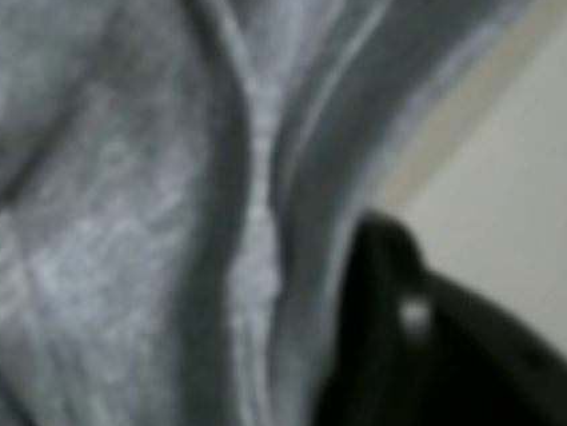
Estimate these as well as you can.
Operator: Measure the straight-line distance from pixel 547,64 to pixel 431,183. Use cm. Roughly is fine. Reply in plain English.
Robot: The distance separating pixel 547,64 and pixel 431,183 is roughly 2cm.
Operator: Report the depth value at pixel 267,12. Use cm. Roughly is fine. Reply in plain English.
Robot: Pixel 267,12 is at a depth of 9cm.
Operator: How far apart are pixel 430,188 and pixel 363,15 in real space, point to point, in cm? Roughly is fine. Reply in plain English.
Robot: From pixel 430,188 to pixel 363,15 it is 2cm.
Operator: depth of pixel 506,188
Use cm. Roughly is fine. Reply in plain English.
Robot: The range from the camera to pixel 506,188 is 10cm.
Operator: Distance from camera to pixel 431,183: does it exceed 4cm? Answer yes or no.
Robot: yes
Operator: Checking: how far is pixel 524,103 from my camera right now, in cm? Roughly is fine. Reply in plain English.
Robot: Pixel 524,103 is at a depth of 10cm.
